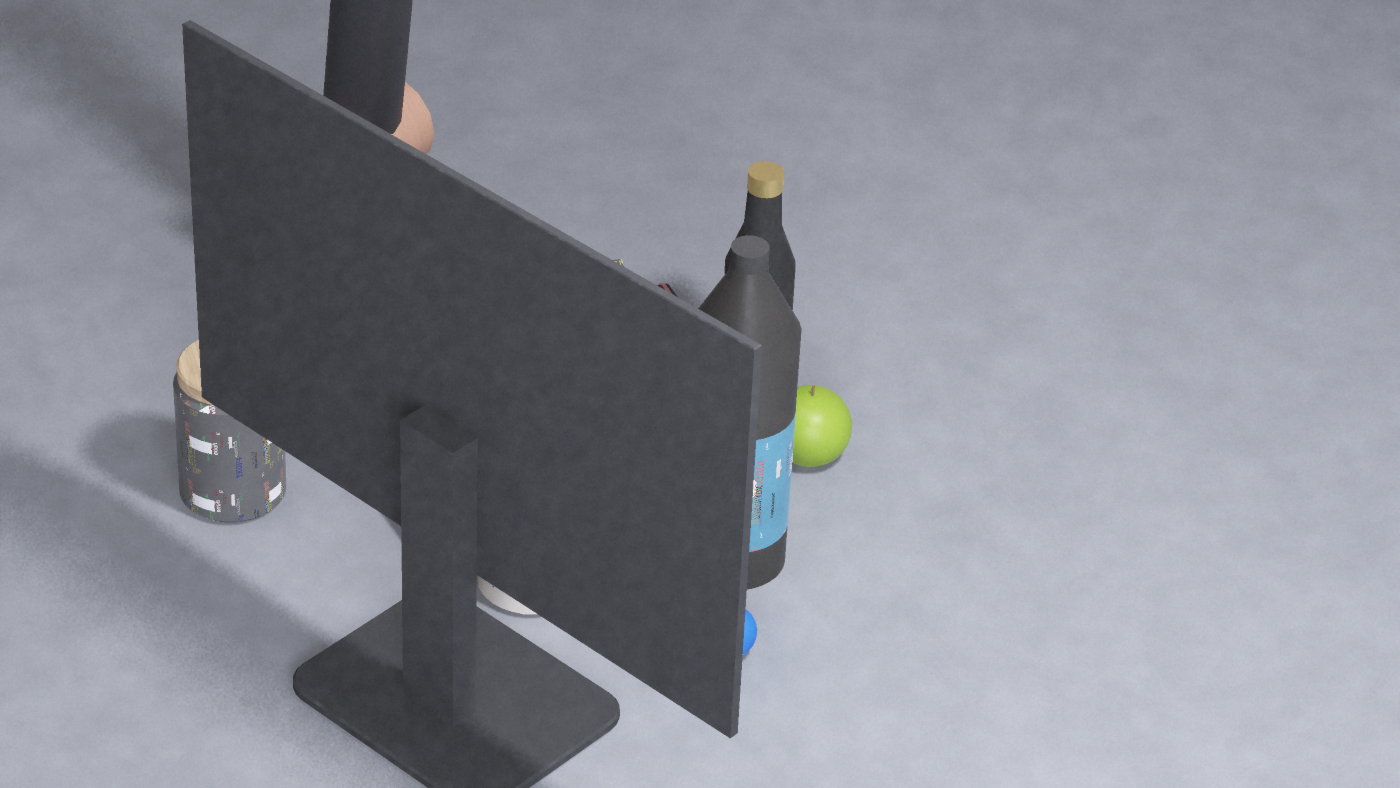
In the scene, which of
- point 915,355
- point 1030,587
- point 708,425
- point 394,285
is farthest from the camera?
point 915,355

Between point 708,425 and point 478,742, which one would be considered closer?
point 708,425

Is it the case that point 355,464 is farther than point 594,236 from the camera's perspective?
No

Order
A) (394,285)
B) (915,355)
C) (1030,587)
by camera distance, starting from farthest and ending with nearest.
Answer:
(915,355)
(1030,587)
(394,285)

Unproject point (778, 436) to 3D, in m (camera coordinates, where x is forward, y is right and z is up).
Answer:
(2.919, 0.062, -0.034)

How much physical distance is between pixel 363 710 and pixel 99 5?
108.3cm

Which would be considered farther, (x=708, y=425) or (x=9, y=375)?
(x=9, y=375)

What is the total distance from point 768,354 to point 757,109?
2.452 ft

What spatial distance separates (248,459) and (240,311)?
0.198 m

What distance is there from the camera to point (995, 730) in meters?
2.882

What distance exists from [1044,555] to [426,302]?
0.649 m

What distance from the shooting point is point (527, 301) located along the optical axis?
2.583 m

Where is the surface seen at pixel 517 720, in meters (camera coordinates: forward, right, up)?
(2.854, -0.141, -0.252)

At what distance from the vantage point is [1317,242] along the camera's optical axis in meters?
3.429

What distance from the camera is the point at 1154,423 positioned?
3201 mm

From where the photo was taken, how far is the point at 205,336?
2.892 metres

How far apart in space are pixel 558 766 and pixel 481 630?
16.1cm

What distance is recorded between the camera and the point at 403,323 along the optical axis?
8.854 feet

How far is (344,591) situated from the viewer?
2982mm

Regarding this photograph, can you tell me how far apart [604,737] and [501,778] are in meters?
0.098

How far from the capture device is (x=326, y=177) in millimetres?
2684

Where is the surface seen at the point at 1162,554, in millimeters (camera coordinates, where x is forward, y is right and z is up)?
(3061, 383, -133)

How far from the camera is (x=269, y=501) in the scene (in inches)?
119.79
